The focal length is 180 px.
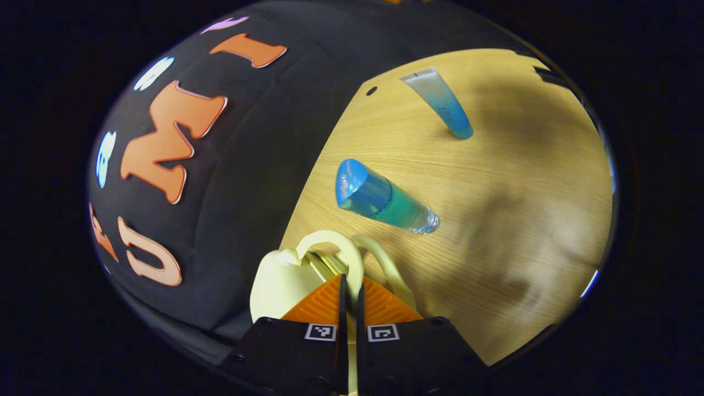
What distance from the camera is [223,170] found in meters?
0.440

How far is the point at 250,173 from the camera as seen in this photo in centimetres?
49.4

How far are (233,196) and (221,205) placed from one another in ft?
0.191

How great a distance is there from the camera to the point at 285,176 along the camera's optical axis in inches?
22.39

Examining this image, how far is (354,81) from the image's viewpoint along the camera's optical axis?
0.587 meters

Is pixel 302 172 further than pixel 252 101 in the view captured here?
Yes

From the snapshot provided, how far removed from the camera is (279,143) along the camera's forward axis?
1.668 feet

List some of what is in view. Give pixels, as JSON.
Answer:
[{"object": "small cream suitcase", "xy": [278, 284]}, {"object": "wooden table", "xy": [512, 220]}, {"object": "clear-to-blue tube", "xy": [440, 102]}]

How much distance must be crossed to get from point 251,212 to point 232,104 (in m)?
0.416

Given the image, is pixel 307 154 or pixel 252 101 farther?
pixel 307 154

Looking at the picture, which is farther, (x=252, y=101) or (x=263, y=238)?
(x=263, y=238)

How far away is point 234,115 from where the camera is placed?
0.384 meters

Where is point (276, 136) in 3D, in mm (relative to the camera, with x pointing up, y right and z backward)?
(238, -239, -493)

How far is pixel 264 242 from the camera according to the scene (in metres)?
0.590

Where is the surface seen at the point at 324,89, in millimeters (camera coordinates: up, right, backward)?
(477, -100, -530)

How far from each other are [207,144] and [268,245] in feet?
1.514

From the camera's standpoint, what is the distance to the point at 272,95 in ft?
1.424

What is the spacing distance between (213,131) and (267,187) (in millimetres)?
287
